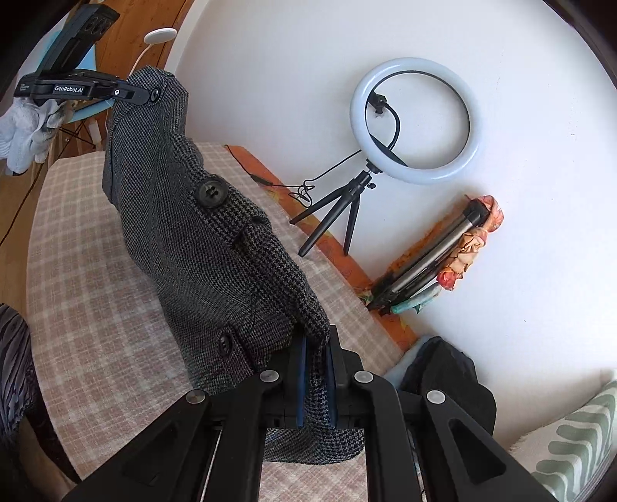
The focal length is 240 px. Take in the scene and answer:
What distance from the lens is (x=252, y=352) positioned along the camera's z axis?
11.5 cm

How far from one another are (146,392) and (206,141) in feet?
3.322

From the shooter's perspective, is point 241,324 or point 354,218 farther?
point 354,218

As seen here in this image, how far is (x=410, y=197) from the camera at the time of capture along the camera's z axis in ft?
1.439

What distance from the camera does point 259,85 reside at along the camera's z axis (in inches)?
23.72

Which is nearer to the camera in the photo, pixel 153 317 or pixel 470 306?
pixel 153 317

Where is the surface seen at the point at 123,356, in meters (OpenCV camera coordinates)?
(-0.226, 0.107, 0.206)

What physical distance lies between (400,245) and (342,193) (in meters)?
0.165

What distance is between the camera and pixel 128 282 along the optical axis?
0.265m

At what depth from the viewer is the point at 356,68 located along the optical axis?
40.6 centimetres

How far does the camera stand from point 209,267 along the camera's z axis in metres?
0.113

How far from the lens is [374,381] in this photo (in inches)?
2.82

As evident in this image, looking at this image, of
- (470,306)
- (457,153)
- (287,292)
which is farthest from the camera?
(470,306)

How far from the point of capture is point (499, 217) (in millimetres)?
310

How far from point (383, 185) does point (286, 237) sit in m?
0.232

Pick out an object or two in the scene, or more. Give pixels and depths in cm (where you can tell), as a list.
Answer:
- large black button (210, 191)
- small black tripod (351, 192): 43.7 cm
- smaller dark button (224, 344)

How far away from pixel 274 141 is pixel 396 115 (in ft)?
1.283

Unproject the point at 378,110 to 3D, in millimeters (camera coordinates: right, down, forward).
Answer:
(140, -326, 402)
